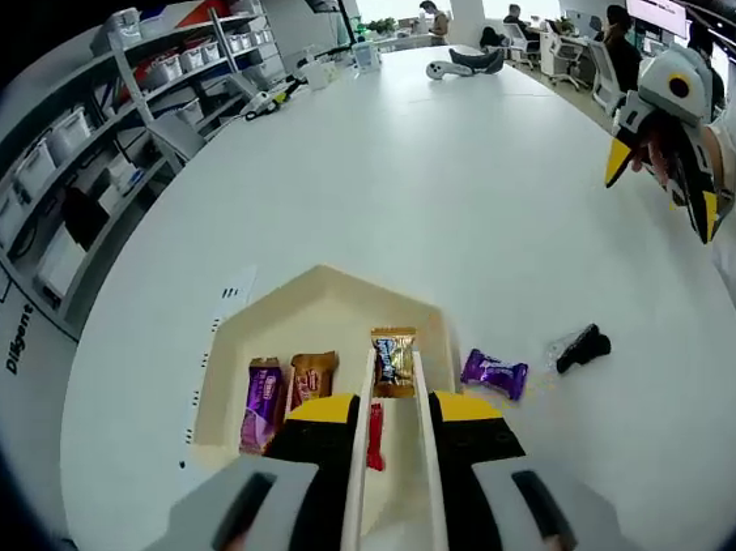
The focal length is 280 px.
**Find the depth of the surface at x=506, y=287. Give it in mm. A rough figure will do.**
About 202 millimeters.

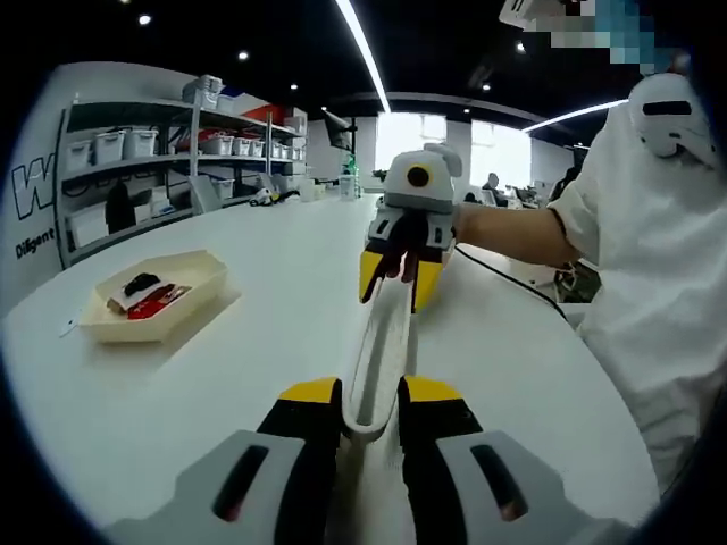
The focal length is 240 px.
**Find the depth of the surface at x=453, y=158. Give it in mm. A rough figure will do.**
About 234 millimeters.

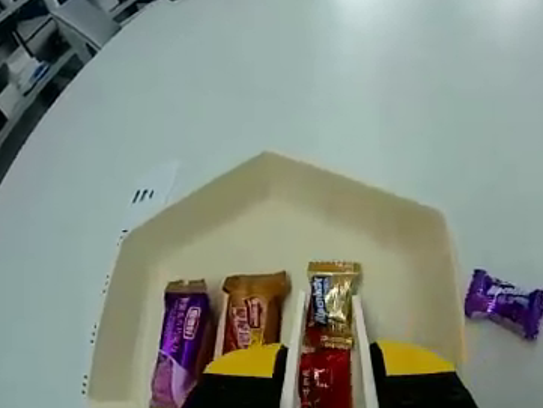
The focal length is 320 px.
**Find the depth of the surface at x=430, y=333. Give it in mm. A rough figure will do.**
About 119 millimeters.

